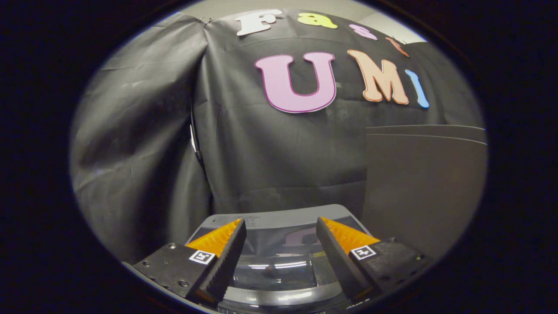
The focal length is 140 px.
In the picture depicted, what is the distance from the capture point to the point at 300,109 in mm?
371

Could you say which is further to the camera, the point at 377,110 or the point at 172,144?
the point at 377,110

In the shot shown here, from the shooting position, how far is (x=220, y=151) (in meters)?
0.36

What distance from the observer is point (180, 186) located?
0.29 m

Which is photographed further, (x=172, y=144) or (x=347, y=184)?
(x=347, y=184)

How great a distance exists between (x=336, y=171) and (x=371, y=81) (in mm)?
399

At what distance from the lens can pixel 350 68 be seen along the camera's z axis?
357mm

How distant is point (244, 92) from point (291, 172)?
29.0 cm

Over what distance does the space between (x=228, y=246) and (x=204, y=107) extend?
401 mm

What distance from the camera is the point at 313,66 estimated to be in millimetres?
358

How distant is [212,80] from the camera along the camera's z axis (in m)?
0.34

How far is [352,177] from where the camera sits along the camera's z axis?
14.27 inches

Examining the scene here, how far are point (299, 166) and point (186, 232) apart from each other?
0.36 m

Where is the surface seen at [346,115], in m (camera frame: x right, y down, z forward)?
(0.201, -0.144, 0.379)

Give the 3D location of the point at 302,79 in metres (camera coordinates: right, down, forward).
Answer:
(0.068, -0.266, 0.367)

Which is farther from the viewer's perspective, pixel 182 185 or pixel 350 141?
pixel 350 141

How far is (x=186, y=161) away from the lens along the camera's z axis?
327 mm

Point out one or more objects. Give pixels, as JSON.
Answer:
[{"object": "plain grey panel", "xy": [424, 192]}, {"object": "washing machine lid", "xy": [279, 245]}]
